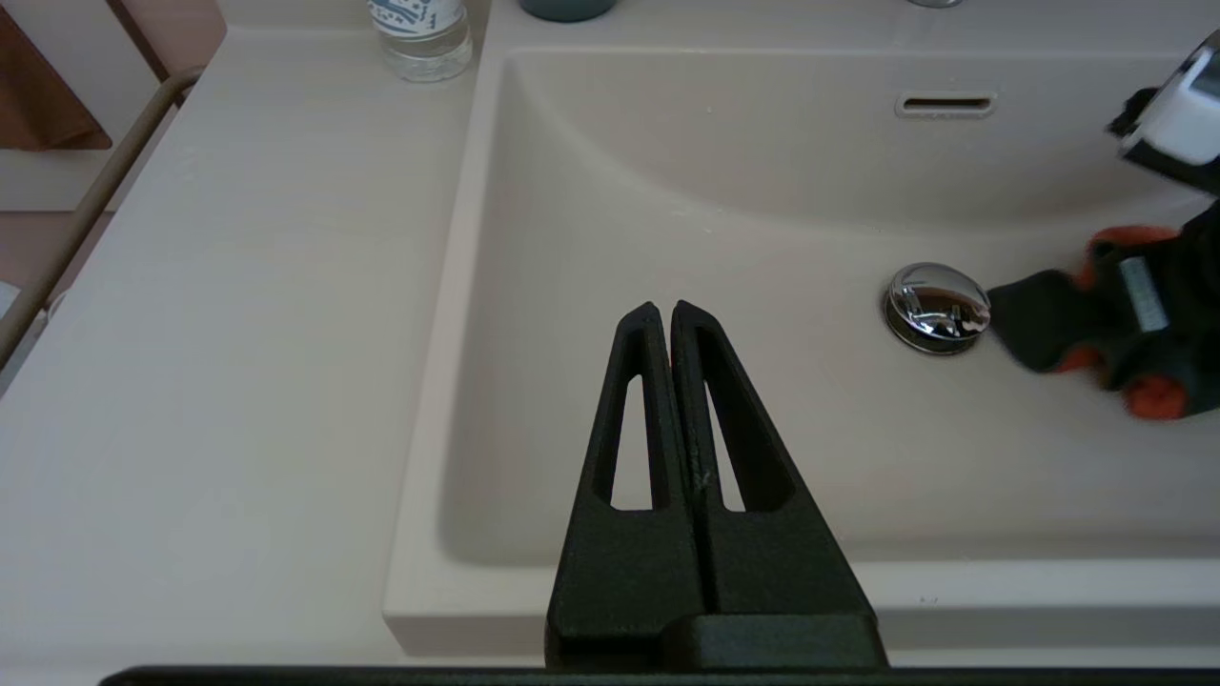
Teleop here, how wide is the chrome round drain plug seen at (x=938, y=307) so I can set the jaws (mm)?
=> 70
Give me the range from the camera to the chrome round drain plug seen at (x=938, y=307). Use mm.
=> 433
